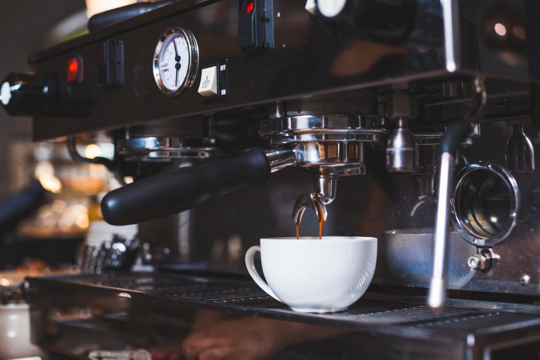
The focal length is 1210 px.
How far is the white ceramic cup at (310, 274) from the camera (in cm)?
90.5
